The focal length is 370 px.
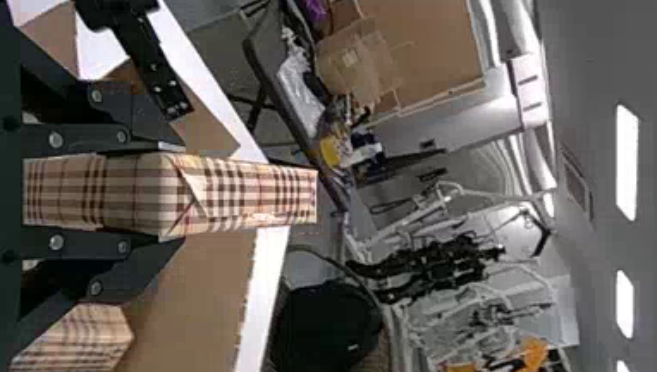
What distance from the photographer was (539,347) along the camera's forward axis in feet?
17.028

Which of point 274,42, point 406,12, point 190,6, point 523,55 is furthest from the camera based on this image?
point 523,55

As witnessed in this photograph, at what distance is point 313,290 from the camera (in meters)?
1.423

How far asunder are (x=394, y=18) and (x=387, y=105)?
2.791 feet

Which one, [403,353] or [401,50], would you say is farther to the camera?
[403,353]

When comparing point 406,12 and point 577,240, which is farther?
point 577,240

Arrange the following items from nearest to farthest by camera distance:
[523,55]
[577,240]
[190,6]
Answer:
[190,6] < [523,55] < [577,240]

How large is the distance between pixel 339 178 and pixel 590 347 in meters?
7.933

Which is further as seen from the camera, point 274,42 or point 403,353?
point 403,353

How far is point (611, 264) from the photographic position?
15.237ft

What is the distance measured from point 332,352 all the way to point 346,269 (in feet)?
1.193

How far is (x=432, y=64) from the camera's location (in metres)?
3.375

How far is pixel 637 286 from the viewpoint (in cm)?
415.3

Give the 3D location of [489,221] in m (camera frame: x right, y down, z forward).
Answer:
(2.249, 0.494, 5.157)

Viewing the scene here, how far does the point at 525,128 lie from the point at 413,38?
78.82 inches

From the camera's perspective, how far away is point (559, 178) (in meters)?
5.133

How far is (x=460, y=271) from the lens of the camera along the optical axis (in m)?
3.004

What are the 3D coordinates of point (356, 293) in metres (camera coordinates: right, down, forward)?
(0.107, 0.401, 1.386)

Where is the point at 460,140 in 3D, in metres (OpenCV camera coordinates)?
(1.844, -0.638, 5.191)

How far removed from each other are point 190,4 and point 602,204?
474.7 cm

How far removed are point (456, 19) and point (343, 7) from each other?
37.93 inches

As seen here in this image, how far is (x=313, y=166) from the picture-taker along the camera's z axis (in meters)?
1.400

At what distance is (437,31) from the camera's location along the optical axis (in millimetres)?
3191
